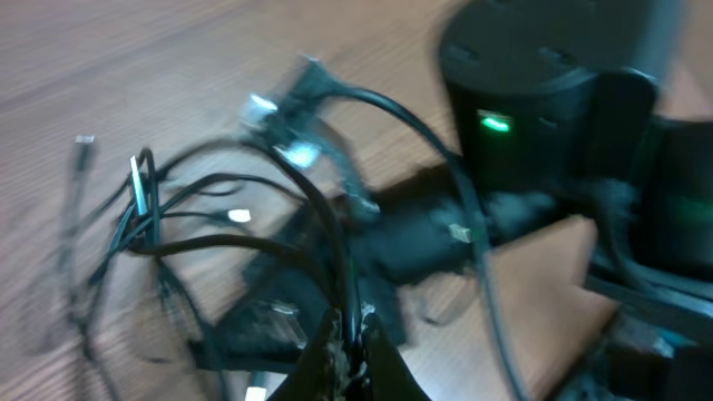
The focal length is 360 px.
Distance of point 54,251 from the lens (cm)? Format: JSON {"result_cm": 30.6}
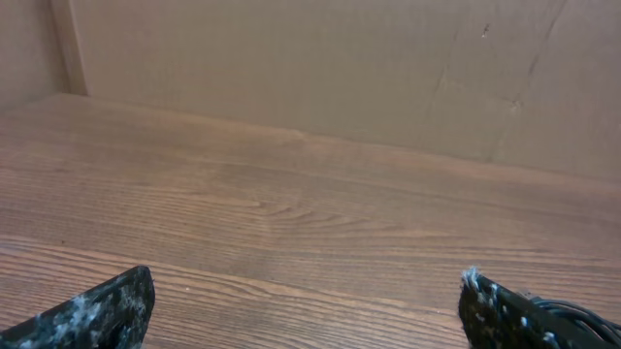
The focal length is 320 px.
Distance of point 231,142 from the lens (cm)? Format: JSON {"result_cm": 53.0}
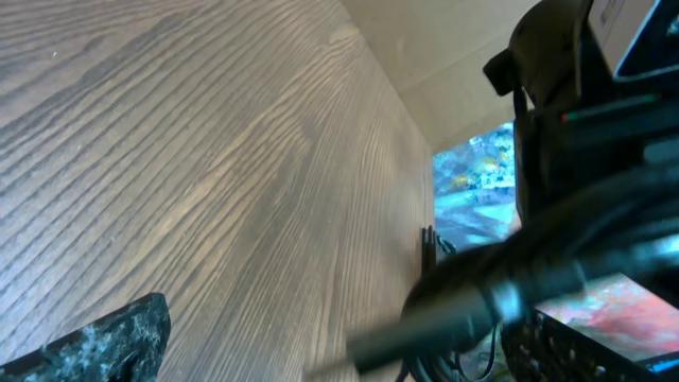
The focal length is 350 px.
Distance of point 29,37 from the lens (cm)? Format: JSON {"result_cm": 20.6}
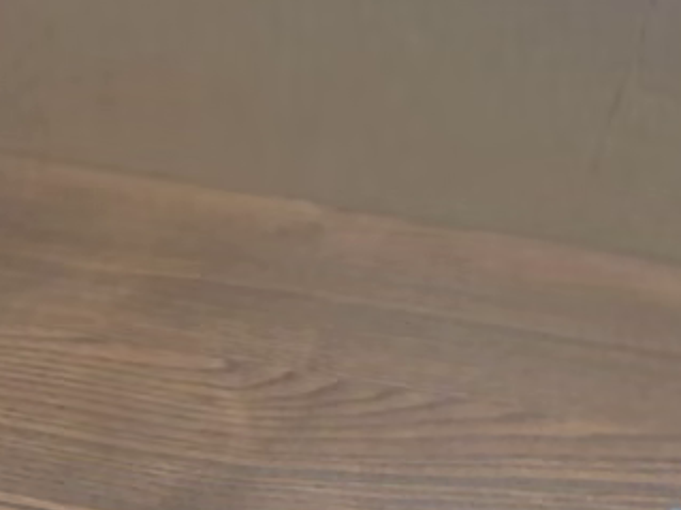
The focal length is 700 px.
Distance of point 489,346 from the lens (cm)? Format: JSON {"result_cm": 44.7}
